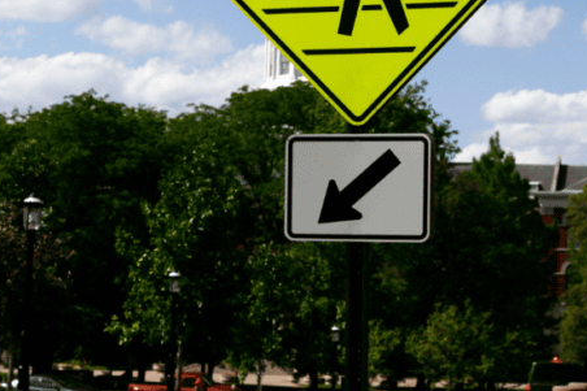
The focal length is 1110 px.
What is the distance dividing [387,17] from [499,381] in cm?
6458

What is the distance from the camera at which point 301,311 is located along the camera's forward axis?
46.1 metres

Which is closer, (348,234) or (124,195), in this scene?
(348,234)

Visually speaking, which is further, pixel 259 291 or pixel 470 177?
pixel 470 177

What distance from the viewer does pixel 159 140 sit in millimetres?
55068

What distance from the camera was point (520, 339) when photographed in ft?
205

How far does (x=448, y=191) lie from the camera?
61874 mm

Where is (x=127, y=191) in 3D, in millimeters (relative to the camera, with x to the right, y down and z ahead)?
(-7962, -190, 53196)

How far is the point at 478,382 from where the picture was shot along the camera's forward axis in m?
64.2

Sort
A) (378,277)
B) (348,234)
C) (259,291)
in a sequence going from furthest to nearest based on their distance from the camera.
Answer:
(378,277) > (259,291) > (348,234)

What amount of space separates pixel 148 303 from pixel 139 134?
1249 cm

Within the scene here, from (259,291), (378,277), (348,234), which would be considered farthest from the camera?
(378,277)

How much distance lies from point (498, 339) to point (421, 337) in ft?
15.8

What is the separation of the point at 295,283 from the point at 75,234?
12.3 metres

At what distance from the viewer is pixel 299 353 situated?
49.8 m

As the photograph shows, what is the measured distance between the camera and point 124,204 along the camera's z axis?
171ft

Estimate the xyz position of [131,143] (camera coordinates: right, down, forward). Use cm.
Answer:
(-790, -254, 5405)

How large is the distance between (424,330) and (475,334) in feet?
9.18

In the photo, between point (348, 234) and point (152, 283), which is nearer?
point (348, 234)

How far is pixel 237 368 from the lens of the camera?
4799 centimetres

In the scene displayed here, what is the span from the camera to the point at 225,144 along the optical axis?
52.6 meters

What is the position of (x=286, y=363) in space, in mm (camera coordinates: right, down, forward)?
(-327, 7480, 49689)

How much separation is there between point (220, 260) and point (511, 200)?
26887 millimetres
